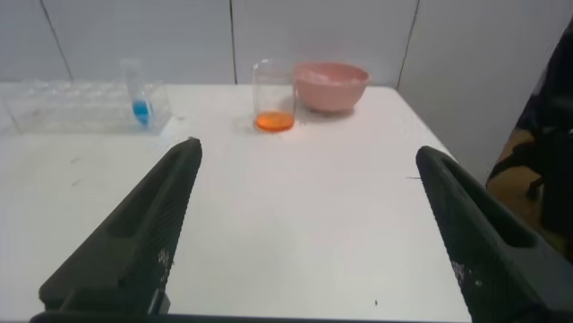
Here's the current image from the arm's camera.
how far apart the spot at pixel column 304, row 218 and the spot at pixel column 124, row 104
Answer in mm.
377 millimeters
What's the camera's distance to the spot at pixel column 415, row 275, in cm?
28.1 centimeters
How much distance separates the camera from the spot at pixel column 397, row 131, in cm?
52.2 centimeters
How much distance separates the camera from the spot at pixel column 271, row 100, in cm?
49.2 centimeters
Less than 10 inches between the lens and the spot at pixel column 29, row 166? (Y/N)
N
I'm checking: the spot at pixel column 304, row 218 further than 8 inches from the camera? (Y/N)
Y
